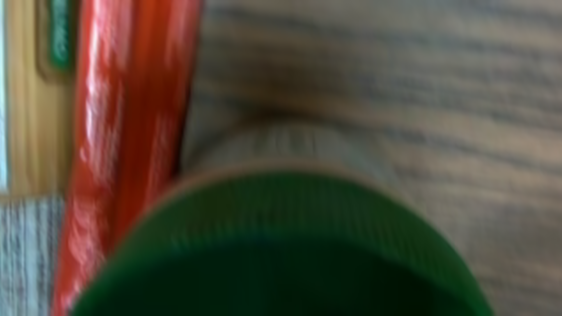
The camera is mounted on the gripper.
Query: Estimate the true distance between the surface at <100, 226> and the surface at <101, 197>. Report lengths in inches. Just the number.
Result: 0.3
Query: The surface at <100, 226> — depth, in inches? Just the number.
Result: 5.2
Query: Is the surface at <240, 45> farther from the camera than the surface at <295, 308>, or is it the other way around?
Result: surface at <240, 45>
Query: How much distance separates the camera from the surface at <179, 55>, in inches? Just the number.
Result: 5.4
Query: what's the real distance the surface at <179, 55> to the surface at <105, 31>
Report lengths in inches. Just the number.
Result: 0.8
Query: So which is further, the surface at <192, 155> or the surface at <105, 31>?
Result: surface at <192, 155>
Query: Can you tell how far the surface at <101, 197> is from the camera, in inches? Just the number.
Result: 5.2
